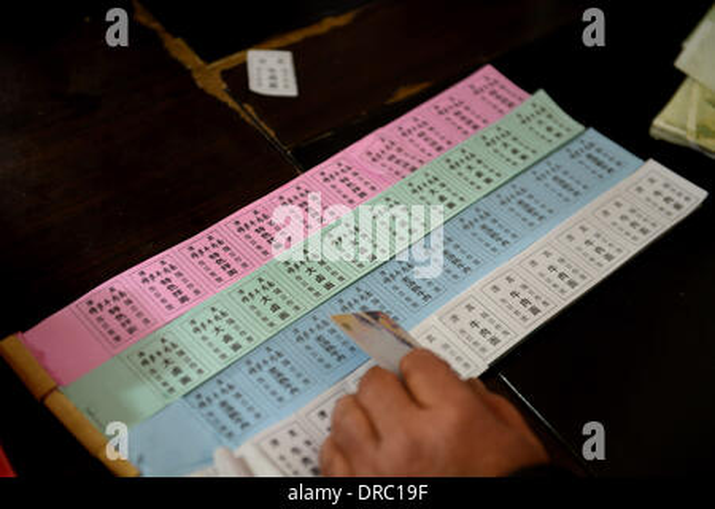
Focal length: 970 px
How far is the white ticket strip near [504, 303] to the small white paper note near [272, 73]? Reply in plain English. approx 19.2 cm
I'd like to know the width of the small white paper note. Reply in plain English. I'd say 3.0 cm.
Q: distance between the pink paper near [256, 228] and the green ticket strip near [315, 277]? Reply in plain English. Approximately 4.1 cm.
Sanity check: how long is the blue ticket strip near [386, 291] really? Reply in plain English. About 26.6 cm, I think.
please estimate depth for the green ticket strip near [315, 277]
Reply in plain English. 45.8 cm, roughly.
